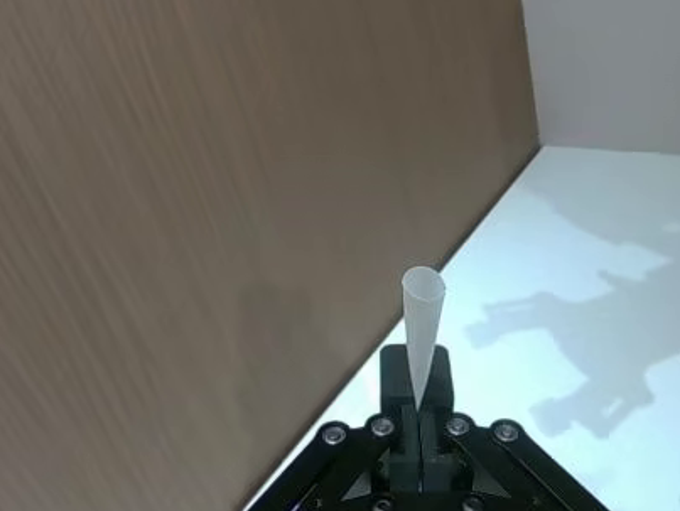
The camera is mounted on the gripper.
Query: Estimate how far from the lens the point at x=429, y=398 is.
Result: 0.167 m.
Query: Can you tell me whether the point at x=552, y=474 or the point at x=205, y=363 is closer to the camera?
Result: The point at x=552, y=474 is the nearer one.
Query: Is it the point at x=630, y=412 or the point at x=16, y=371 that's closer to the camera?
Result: I'd say the point at x=16, y=371.
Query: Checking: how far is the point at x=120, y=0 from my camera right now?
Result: Depth: 0.363 m.
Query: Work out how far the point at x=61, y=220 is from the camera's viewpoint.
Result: Its depth is about 0.359 m.
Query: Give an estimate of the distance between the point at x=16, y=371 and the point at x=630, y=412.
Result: That's roughly 0.397 m.
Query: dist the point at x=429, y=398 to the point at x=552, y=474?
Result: Roughly 0.036 m.
